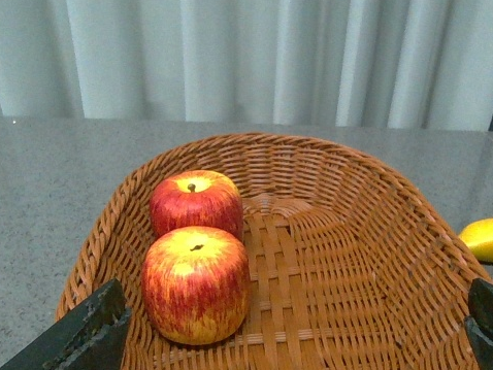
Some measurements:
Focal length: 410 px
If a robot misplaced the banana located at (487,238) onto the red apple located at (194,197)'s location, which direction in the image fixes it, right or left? right
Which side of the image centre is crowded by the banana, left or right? right
